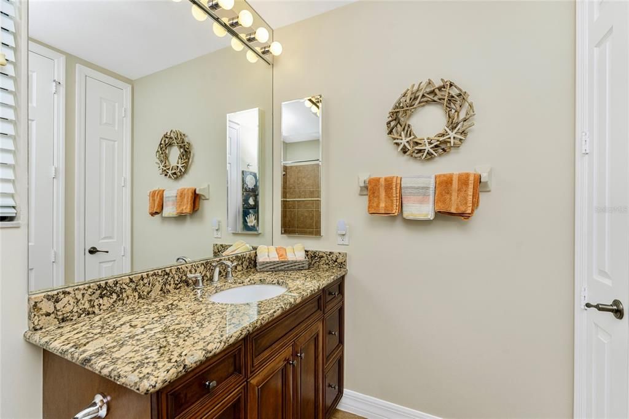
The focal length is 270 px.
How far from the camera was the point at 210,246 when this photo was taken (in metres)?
1.65

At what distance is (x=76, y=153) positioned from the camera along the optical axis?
1012 millimetres

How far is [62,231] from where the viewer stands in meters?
0.99

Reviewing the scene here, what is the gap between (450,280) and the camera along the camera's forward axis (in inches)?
64.1

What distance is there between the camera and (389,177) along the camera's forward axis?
1.67m

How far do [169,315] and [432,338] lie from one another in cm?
147

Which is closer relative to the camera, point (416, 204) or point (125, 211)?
point (125, 211)

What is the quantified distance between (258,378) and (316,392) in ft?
2.14

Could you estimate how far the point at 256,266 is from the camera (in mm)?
1924

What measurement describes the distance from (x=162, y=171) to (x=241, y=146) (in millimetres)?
675

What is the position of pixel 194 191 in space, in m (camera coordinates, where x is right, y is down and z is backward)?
(-0.68, -0.10, -1.55)

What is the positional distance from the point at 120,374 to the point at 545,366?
1888 millimetres

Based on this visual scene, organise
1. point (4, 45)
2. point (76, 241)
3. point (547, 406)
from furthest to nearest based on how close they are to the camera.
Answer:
1. point (547, 406)
2. point (76, 241)
3. point (4, 45)

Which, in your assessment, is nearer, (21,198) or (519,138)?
(21,198)

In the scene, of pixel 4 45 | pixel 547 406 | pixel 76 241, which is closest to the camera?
pixel 4 45

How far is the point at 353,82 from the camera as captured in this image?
1.89 metres

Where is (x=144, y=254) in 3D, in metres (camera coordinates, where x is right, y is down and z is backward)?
(-0.78, 0.20, -1.25)

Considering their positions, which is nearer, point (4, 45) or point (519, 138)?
point (4, 45)

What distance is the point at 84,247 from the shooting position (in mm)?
1049

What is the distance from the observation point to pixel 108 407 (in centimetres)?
77

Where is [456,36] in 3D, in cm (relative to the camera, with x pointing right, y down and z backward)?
(83, -102, -161)

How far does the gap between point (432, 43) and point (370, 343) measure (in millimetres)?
1952

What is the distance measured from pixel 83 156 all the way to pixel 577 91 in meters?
2.21
